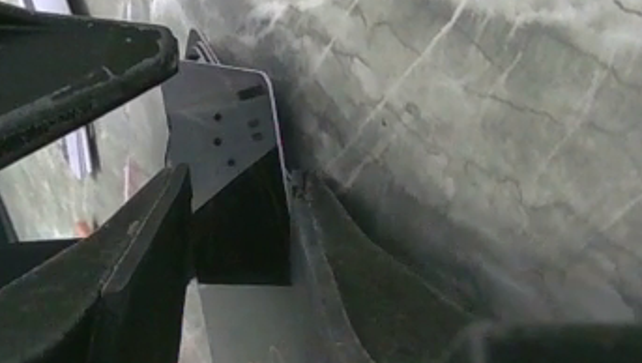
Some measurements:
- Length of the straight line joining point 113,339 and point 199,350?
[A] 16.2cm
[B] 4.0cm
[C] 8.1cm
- A
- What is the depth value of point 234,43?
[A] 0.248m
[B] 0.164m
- B
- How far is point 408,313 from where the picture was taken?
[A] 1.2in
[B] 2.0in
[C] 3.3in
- C
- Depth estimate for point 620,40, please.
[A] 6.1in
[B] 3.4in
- B
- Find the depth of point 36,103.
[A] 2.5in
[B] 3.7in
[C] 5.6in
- C
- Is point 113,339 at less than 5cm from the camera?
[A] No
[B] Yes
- A
